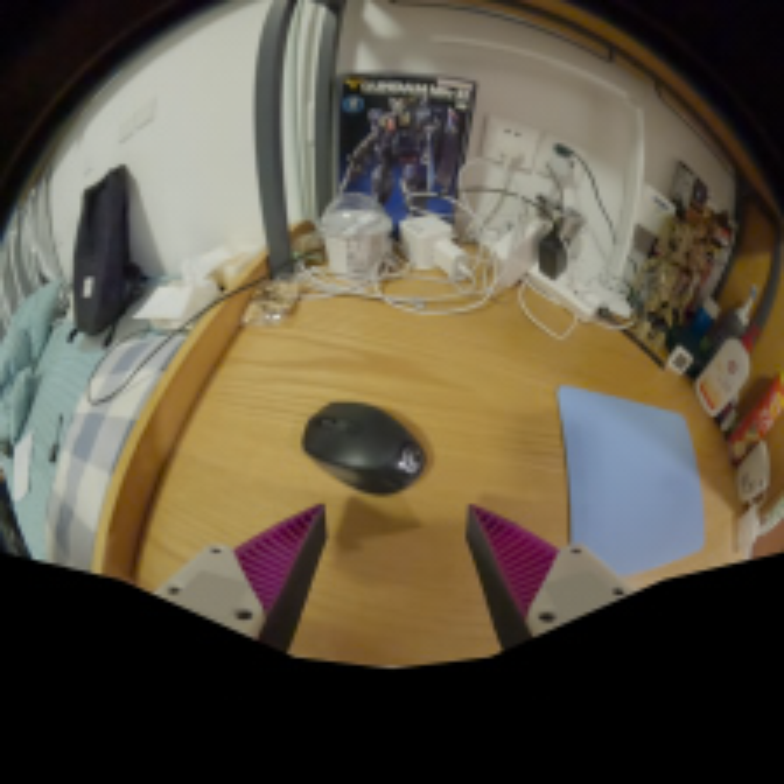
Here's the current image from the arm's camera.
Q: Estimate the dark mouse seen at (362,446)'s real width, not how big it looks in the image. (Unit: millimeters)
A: 58
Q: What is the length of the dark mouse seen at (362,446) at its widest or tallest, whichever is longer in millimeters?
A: 88
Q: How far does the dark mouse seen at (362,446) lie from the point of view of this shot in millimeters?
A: 220
